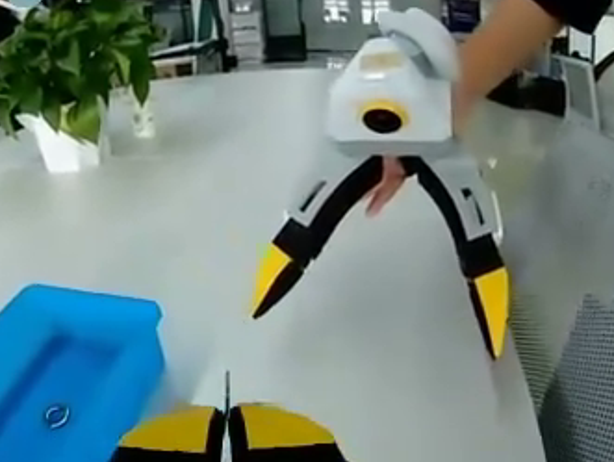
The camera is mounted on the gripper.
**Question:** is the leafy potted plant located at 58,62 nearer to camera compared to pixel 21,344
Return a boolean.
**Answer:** False

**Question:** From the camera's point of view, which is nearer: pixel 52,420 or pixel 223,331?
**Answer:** Pixel 52,420

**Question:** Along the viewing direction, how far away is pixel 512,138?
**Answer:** 339.1 cm

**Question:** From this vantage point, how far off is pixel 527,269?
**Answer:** 33.5 cm

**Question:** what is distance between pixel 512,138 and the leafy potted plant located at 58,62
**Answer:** 385.9 cm

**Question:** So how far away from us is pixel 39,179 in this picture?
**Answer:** 58.4 cm

